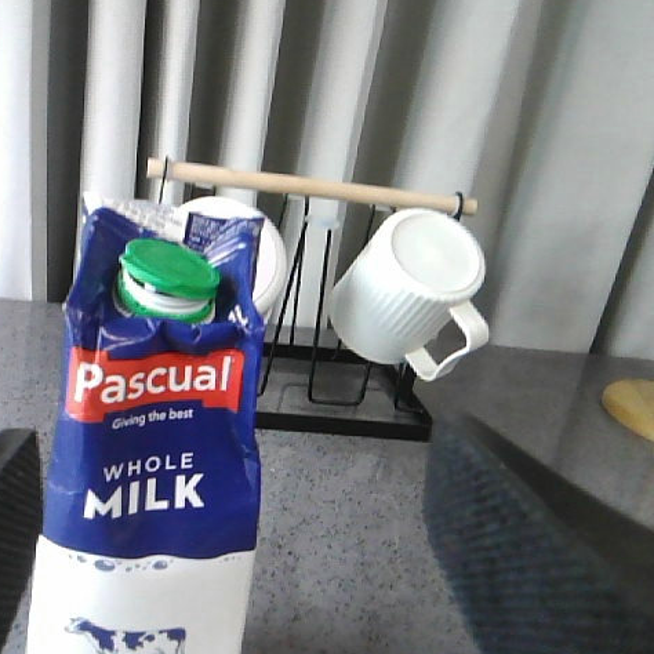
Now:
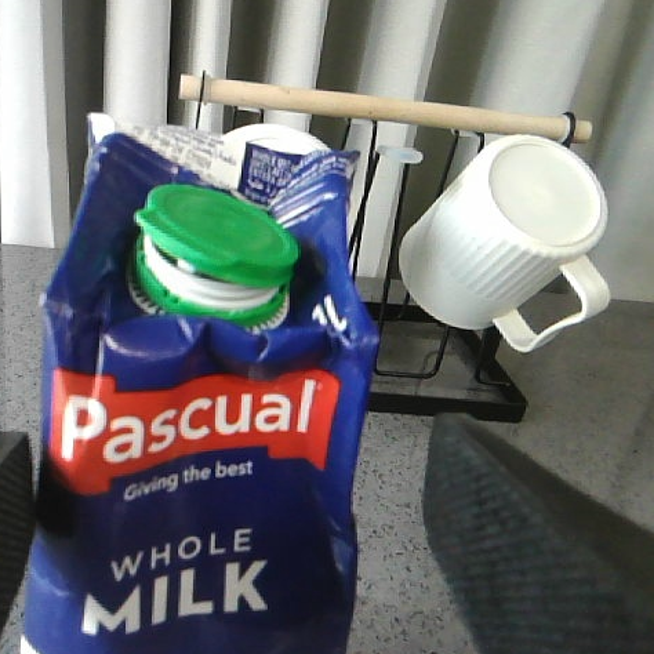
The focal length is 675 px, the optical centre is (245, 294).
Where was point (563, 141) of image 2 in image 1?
[455, 214]
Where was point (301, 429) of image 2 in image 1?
[223, 389]
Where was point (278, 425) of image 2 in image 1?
[208, 386]
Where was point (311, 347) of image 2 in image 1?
[226, 334]
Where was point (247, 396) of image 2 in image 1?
[188, 367]
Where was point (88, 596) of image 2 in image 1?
[89, 491]
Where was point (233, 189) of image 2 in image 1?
[180, 242]
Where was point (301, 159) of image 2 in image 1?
[226, 222]
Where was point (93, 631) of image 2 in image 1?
[91, 516]
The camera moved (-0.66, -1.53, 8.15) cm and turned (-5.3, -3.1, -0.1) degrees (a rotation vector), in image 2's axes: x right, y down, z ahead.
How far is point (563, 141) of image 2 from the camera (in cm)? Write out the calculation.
Match in image 1: (455, 214)
Lens distortion: small
Without the rotation = (455, 214) rotated by (5.3, 3.1, 0.1) degrees = (500, 148)
Parallax in x = 500 - 563 = -63 px
Pixels from centre = 500 - 245 = 255 px
Depth = (focal length × move right - pixels from centre × move ahead) / parallax = (675 × (-0.66) - 255 × 8.15) / (-63) = (-445.5 - 2078.25) / (-63) = -2523.75 / (-63) = 40.1 cm
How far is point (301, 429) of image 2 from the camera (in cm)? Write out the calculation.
Match in image 1: (223, 389)
Lens distortion: small
Without the rotation = (223, 389) rotated by (5.3, 3.1, 0.1) degrees = (259, 326)
Parallax in y = 326 - 429 = -103 px
Pixels from centre = 326 - 294 = 32 px
Depth = (focal length × move down - pixels from centre × move ahead) / parallax = (675 × (-1.53) - 32 × 8.15) / (-103) = (-1032.75 - 260.8) / (-103) = -1293.55 / (-103) = 12.6 cm
